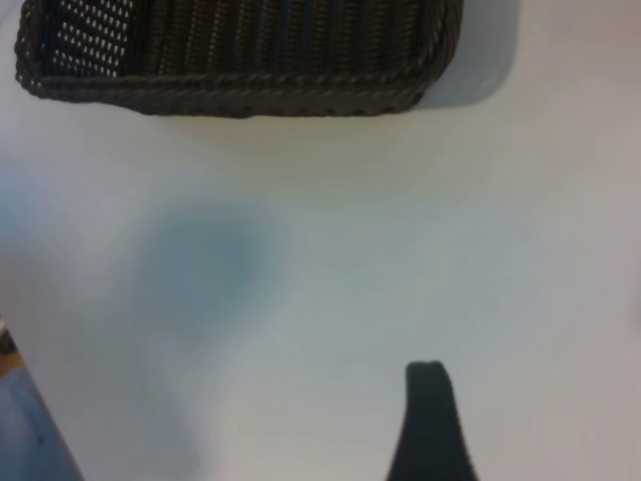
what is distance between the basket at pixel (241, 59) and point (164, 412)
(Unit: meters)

0.268 meters.

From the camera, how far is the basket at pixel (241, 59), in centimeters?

40.8 centimeters.

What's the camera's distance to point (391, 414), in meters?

0.319 meters.

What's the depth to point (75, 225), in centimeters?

41.6 centimeters.

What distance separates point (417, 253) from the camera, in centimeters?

34.4 centimeters.

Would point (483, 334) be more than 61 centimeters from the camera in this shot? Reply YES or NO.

NO.

